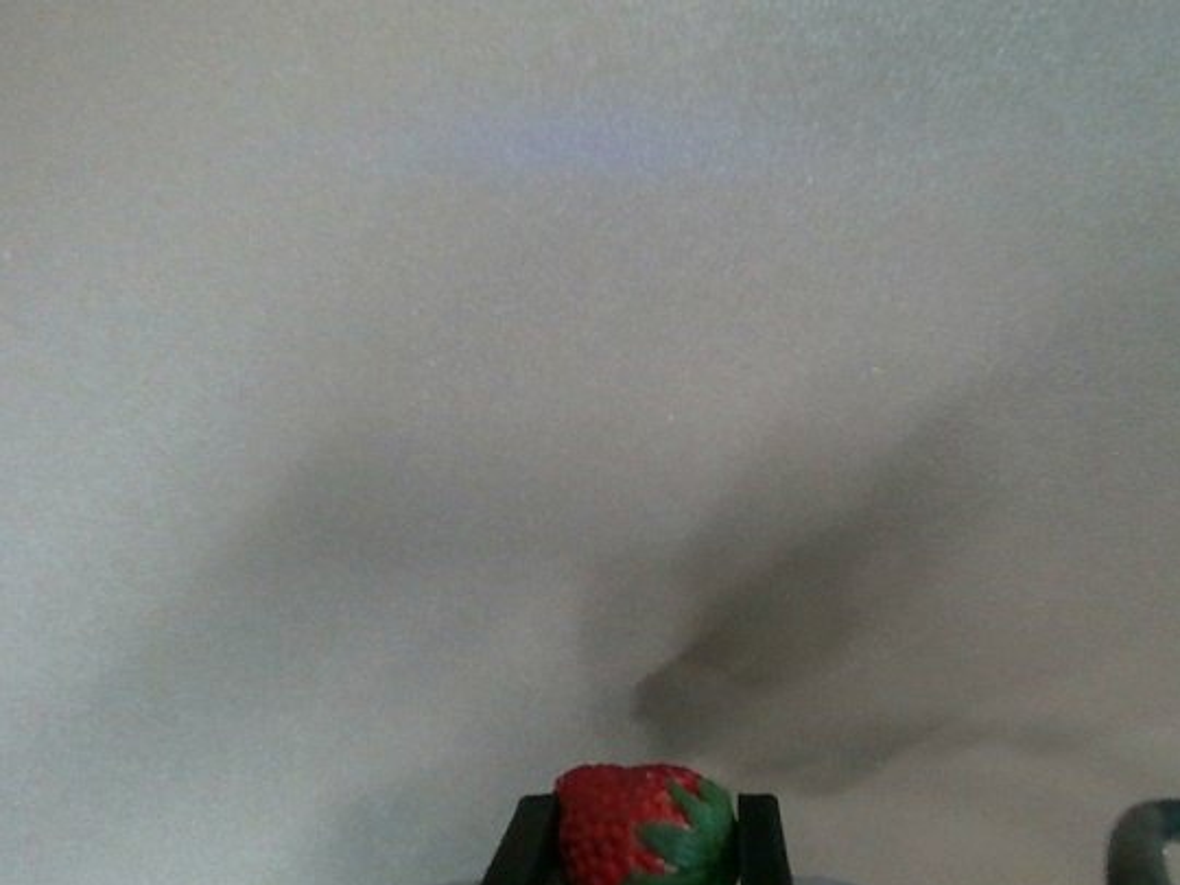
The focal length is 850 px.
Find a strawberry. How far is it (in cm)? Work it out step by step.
Pixel: (647, 840)
Edges: (562, 864), (734, 855)
Apparent size = √((734 - 562)² + (864 - 855)²) = 172 px
Physical size ≈ 2.9 cm
Depth = focal length · physical size / apparent size = 850 · 2.9 / 172 = 14.3 cm
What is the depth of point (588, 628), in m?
0.171
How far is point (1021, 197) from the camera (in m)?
0.138
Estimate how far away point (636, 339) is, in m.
0.150
